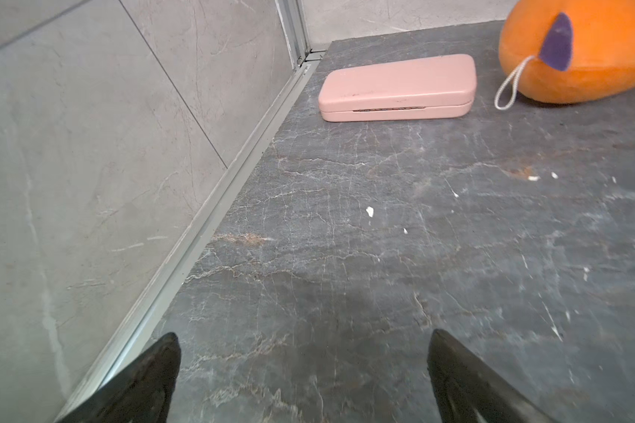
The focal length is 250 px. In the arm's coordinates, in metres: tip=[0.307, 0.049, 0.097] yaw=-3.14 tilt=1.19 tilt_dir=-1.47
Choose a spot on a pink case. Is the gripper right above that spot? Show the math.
Pink case: at (397, 85)
Where the gripper would land: (336, 384)
Gap right in the image ≈ 0.092 m
Gap up in the image ≈ 0.241 m
Image right, in the arm's axes = (cos(yaw), sin(yaw)) = (cos(-3.14), sin(-3.14)) = (-1.000, -0.002)
Image up, in the arm's axes = (-sin(yaw), cos(yaw)) = (0.002, -1.000)
Move = gap right × image right + gap up × image up = 0.092 × (-1.000, -0.002) + 0.241 × (0.002, -1.000) = (-0.092, -0.241) m
Target = tip + move = (0.307, 0.049) + (-0.092, -0.241) = (0.215, -0.192) m
Length of the move = √((-0.092)² + (-0.241)²) = 0.258 m
Lined up (within 0.02 m)? 0.258 ≥ 0.02, so no
